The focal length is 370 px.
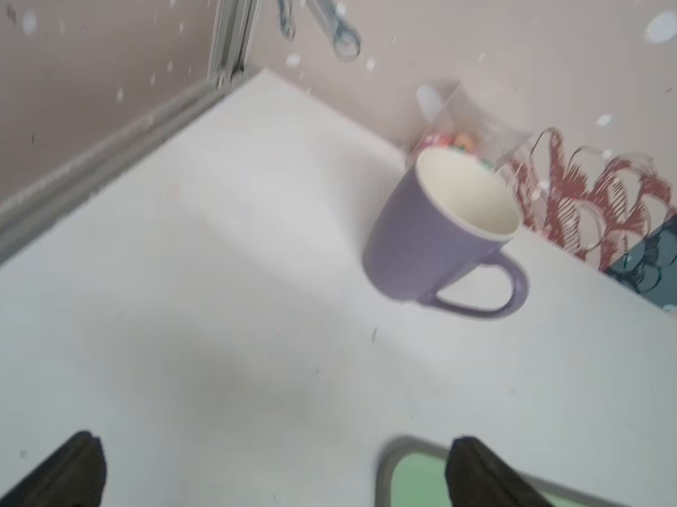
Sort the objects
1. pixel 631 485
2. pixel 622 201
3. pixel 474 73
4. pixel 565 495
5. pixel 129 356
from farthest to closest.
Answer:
1. pixel 622 201
2. pixel 474 73
3. pixel 631 485
4. pixel 565 495
5. pixel 129 356

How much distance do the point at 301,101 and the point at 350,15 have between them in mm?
104

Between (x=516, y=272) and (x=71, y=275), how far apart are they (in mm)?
292

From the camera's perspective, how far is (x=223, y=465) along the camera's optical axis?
0.673 feet

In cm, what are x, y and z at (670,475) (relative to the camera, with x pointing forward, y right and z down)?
(33.6, 25.3, 16.1)

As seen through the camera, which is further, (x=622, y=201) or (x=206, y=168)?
(x=622, y=201)

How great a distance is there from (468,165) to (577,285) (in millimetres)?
244

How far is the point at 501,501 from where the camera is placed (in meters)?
0.082

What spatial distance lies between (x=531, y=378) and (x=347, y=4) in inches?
15.98

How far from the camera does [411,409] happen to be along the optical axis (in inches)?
10.90

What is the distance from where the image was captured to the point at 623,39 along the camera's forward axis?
390 mm

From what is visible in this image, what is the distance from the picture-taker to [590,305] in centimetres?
44.3

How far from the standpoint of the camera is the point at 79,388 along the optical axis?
19.3cm

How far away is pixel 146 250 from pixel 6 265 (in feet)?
0.287

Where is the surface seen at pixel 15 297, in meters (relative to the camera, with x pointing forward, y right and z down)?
(0.204, -0.203, 0.026)

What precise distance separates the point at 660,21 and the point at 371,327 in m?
0.369

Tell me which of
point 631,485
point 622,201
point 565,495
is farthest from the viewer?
point 622,201

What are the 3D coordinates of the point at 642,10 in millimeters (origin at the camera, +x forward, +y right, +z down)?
(374, 268, -206)

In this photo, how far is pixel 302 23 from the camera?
449 mm

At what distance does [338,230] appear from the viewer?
1.158 feet

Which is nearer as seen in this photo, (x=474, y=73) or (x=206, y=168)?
(x=206, y=168)

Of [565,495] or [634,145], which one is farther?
[634,145]

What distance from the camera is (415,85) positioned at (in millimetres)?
460
